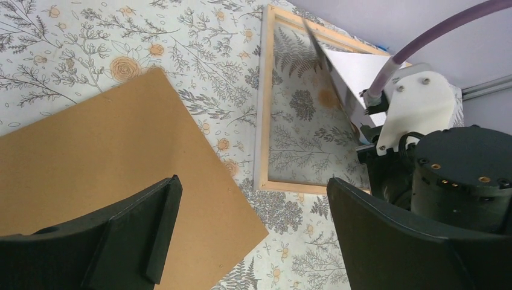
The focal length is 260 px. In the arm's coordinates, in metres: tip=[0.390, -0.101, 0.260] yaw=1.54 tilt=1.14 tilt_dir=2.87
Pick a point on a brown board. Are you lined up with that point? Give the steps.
Brown board: pixel (89, 155)
Going straight down, the gripper lands at: (177, 193)
Error right in the image ≈ -0.110 m
Error up in the image ≈ 0.045 m
Image right, in the arm's axes = (cos(yaw), sin(yaw)) = (cos(1.54), sin(1.54)) = (0.031, 1.000)
Image up, in the arm's axes = (-sin(yaw), cos(yaw)) = (-1.000, 0.031)
Move = error right × image right + error up × image up = -0.110 × (0.031, 1.000) + 0.045 × (-1.000, 0.031) = (-0.048, -0.109) m
New position = tip + move = (0.390, -0.101) + (-0.048, -0.109) = (0.342, -0.210) m
Distance to move = √((-0.048)² + (-0.109)²) = 0.119 m
Lined up (within 0.02 m)? 0.119 ≥ 0.02, so no
